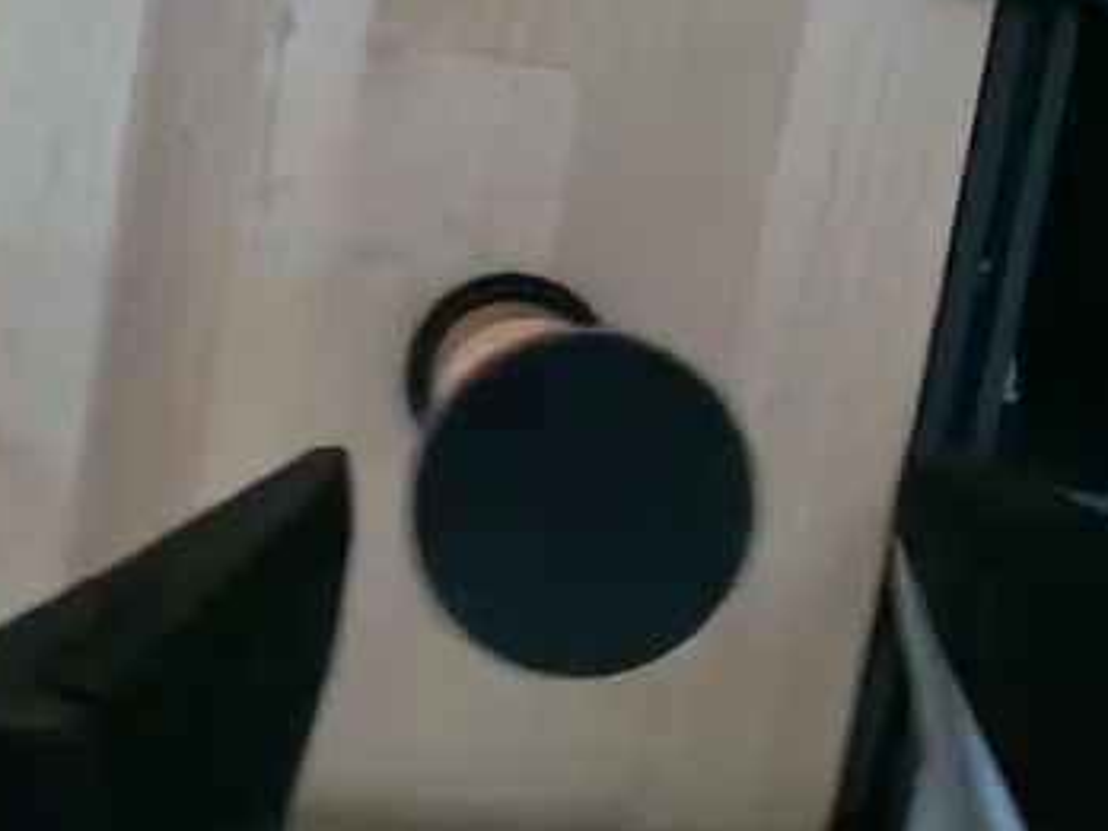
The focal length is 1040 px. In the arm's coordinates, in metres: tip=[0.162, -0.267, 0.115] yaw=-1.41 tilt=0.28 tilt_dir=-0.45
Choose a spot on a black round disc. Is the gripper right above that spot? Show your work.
Black round disc: at (584, 511)
Spot straight below the gripper: (581, 433)
Gap right in the picture ≈ 0.000 m
Gap up in the picture ≈ -0.010 m
Picture right, in the arm's axes = (cos(yaw), sin(yaw)) = (cos(-1.41), sin(-1.41)) = (0.160, -0.987)
Picture up, in the arm's axes = (-sin(yaw), cos(yaw)) = (0.987, 0.160)
Move = gap right × picture right + gap up × picture up = 0.000 × (0.160, -0.987) + (-0.010) × (0.987, 0.160) = (-0.010, -0.002) m
Goal = tip + move = (0.162, -0.267) + (-0.010, -0.002) = (0.152, -0.269) m
Length of the move = √((-0.010)² + (-0.002)²) = 0.010 m
Lined up (within 0.02 m)? 0.010 < 0.02, so yes
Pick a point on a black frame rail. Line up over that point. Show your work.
Black frame rail: at (998, 195)
Spot straight below the gripper: (581, 433)
Gap right in the picture ≈ 0.116 m
Gap up in the picture ≈ 0.027 m
Picture right, in the arm's axes = (cos(yaw), sin(yaw)) = (cos(-1.41), sin(-1.41)) = (0.160, -0.987)
Picture up, in the arm's axes = (-sin(yaw), cos(yaw)) = (0.987, 0.160)
Move = gap right × picture right + gap up × picture up = 0.116 × (0.160, -0.987) + 0.027 × (0.987, 0.160) = (0.045, -0.110) m
Goal = tip + move = (0.162, -0.267) + (0.045, -0.110) = (0.207, -0.377) m
Length of the move = √(0.045² + (-0.110)²) = 0.119 m
Already lined up (within 0.02 m)? 0.119 ≥ 0.02, so no
